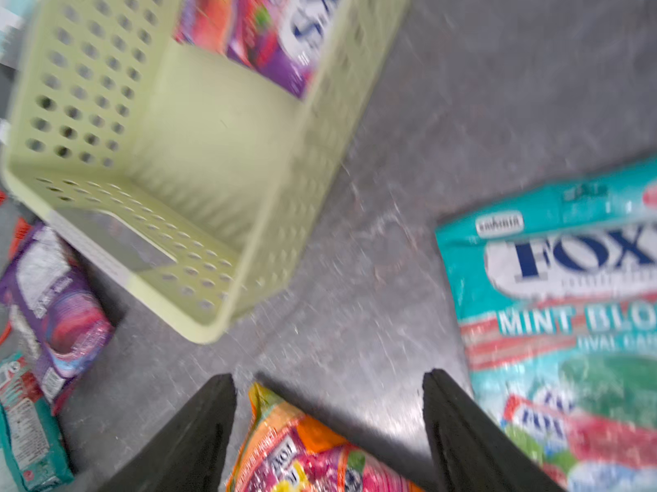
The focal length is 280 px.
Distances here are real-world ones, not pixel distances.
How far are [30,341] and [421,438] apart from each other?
1.261ft

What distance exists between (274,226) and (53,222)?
0.15 m

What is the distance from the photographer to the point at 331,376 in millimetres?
208

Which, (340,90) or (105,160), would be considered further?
(105,160)

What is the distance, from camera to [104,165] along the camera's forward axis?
0.24m

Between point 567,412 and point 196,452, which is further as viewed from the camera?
point 567,412

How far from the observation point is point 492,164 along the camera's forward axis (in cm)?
16.9

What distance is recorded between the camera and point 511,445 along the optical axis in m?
0.07

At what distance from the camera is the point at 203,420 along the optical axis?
0.07 m

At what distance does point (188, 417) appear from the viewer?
73 mm

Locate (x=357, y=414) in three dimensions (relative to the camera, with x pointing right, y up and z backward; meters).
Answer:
(0.021, -0.113, -0.203)

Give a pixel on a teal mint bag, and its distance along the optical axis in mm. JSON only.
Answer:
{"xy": [597, 324], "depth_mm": 132}

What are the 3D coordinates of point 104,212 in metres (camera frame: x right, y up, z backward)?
(-0.162, 0.023, -0.198)

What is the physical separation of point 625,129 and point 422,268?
0.13 m

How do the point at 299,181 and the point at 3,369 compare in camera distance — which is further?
the point at 3,369

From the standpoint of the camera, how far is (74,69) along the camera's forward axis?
7.91 inches

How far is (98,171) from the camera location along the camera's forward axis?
23.4 centimetres

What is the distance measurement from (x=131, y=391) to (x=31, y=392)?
140 mm
